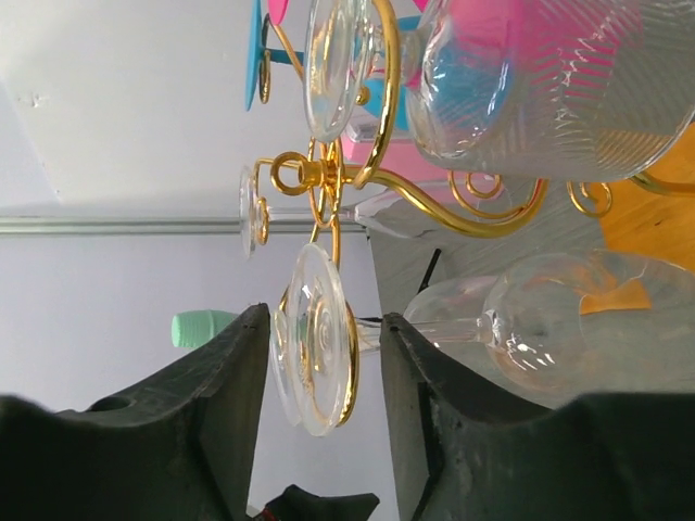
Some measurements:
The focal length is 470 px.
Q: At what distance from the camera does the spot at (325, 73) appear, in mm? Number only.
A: 139
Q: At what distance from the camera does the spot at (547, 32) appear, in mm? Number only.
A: 136
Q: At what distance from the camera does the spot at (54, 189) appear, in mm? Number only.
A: 778
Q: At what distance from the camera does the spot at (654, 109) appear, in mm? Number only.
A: 148
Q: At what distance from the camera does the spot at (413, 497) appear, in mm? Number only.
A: 85
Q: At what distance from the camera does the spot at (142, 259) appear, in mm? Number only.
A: 911
